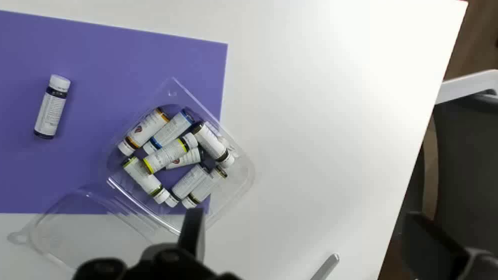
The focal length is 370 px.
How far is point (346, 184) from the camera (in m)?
0.645
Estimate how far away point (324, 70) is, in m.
0.548
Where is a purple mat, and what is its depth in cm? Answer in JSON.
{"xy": [14, 170], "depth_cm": 48.9}
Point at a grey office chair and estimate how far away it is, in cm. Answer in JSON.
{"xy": [489, 165], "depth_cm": 78.7}
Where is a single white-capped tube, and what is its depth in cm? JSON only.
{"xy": [51, 111], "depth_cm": 45.1}
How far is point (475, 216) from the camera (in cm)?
90.1
